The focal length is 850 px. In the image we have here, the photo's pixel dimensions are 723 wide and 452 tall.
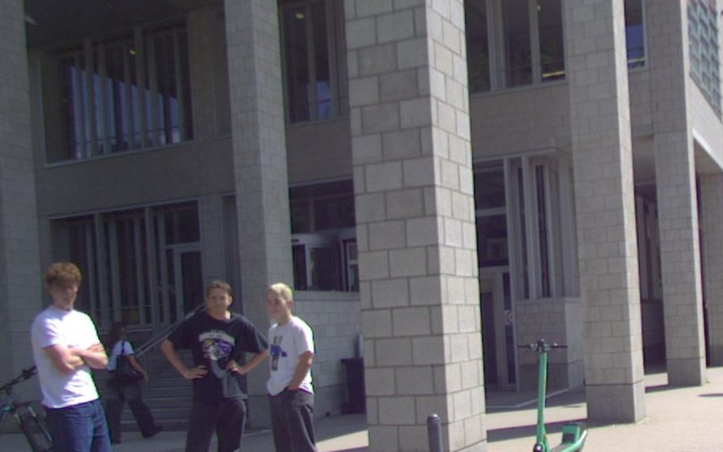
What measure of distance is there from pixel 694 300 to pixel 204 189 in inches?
460

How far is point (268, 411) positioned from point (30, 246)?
11168mm

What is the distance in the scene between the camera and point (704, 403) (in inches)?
465

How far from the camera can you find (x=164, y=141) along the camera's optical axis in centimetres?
2252

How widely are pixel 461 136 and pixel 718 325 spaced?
15997 millimetres

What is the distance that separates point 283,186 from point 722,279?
11.8 metres

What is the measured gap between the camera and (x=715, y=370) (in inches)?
717

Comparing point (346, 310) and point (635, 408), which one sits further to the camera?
point (346, 310)

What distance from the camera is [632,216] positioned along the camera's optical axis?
10.8 metres

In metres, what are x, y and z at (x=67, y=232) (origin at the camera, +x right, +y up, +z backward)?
(-7.45, -0.27, -24.04)

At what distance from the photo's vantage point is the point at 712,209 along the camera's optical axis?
20018 millimetres

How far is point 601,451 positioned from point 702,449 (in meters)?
1.04

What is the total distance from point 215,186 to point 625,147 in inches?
475

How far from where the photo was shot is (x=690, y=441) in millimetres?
8263

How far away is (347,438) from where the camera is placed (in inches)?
395

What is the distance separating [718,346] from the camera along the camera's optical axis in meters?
19.7

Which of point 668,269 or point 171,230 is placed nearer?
point 668,269

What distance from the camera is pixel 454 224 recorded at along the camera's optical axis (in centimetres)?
601

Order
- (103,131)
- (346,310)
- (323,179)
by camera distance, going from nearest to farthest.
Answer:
1. (346,310)
2. (323,179)
3. (103,131)

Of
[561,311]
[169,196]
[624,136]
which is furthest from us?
[169,196]

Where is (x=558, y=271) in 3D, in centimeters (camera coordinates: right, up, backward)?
(422, -91, -1775)

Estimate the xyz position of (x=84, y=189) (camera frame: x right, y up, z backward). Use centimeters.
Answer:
(-669, 79, -2302)

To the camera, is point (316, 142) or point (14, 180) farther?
point (316, 142)
